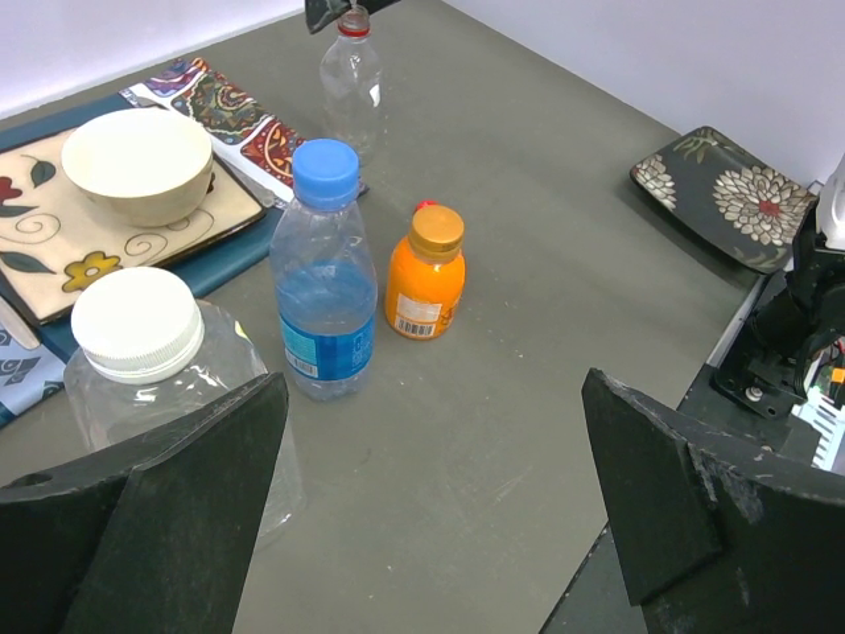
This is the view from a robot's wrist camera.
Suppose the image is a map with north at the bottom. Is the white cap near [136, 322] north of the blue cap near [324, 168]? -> yes
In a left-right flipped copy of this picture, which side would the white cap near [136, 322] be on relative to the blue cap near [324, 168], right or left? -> right
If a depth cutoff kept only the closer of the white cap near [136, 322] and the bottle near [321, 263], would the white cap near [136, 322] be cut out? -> no
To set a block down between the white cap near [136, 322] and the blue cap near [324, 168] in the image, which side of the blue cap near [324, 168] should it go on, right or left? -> left
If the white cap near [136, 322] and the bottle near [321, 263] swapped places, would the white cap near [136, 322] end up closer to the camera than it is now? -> no
